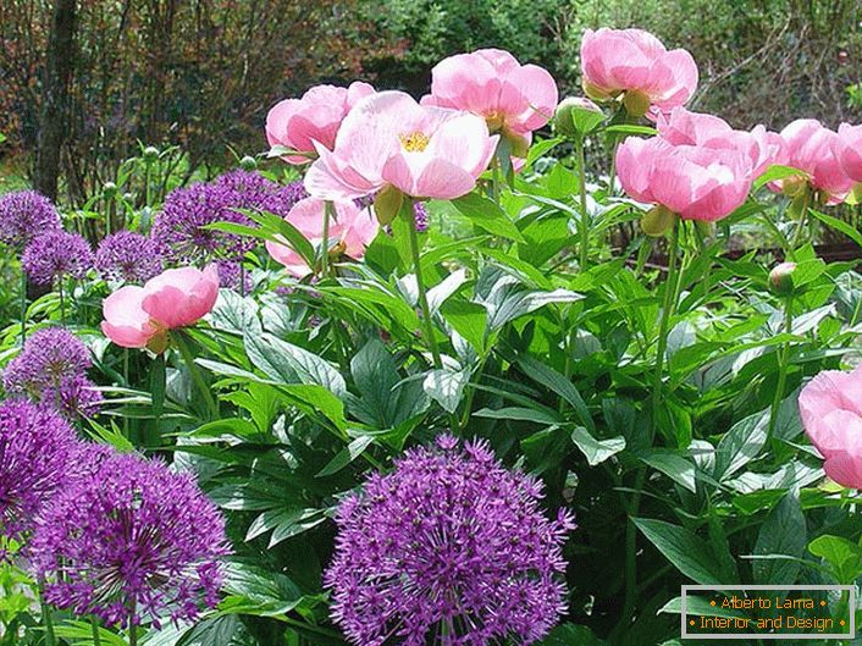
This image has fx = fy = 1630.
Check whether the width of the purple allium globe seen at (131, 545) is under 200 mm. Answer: yes
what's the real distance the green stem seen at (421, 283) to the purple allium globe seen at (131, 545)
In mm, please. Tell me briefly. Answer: roughly 306 mm
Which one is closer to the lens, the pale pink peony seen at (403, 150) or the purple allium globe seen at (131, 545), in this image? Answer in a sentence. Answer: It looks like the purple allium globe is nearer.
